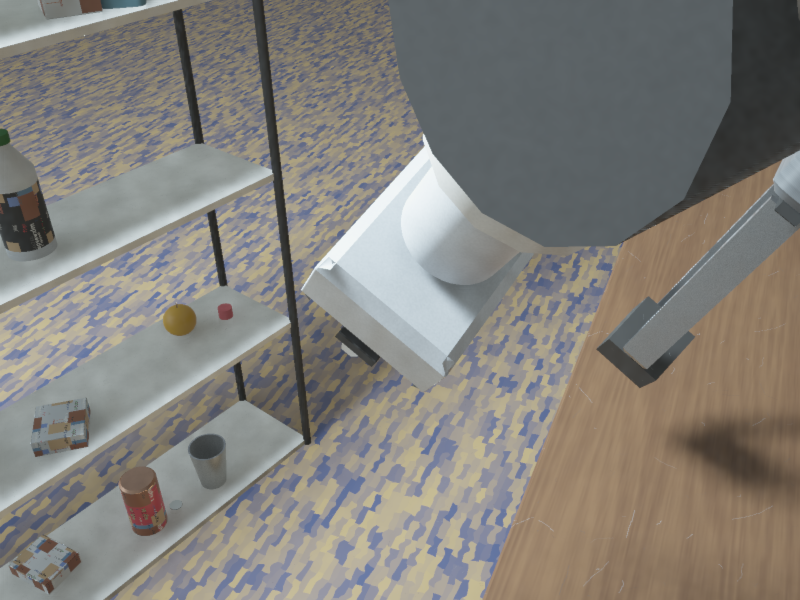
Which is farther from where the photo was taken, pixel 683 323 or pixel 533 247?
pixel 683 323

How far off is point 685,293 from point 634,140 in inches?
12.11

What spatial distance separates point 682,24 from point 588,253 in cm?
224.2

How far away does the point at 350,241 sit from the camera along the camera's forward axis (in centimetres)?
28.1

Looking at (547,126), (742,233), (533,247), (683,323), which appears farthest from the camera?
(683,323)

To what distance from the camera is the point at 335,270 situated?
27.5cm

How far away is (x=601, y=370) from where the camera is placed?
23.38 inches

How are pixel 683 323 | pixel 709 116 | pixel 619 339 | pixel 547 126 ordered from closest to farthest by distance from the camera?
pixel 709 116, pixel 547 126, pixel 683 323, pixel 619 339

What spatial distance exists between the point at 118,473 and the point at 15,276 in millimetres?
671

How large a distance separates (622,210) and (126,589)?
1.465m

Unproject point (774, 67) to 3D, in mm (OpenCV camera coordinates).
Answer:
(63, -39, 135)

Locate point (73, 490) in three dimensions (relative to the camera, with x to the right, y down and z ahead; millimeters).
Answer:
(-650, 379, 1611)

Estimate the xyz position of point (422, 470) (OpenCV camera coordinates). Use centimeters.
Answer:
(4.6, 34.6, 164.0)

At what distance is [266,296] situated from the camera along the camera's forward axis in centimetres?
216.3

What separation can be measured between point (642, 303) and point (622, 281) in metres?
0.222

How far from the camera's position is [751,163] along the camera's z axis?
15.4 centimetres

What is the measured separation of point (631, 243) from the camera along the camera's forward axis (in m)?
0.741

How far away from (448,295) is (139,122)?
3.147m

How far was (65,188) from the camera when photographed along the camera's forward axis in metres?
2.711

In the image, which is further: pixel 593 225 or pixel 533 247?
pixel 533 247

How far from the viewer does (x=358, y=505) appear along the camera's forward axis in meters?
1.568

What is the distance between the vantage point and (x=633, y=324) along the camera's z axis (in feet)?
1.546
